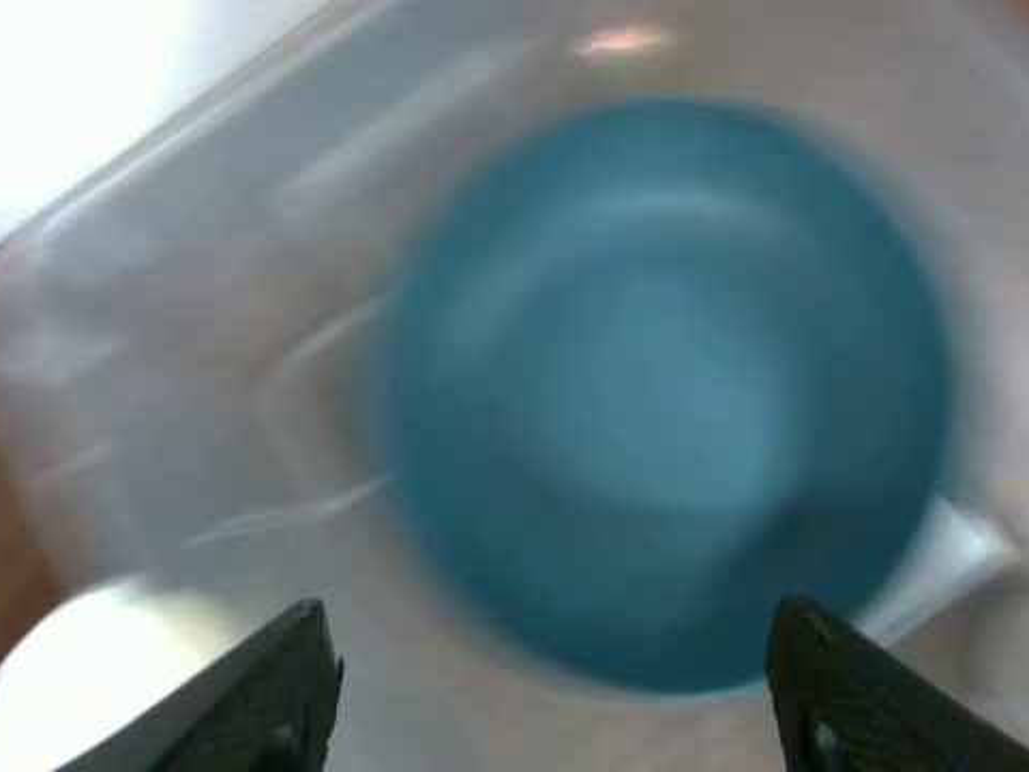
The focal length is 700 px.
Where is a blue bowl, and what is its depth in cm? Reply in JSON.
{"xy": [665, 419], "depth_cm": 26.7}
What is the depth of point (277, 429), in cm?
33.1
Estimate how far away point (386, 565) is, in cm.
30.9
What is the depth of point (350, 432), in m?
0.323
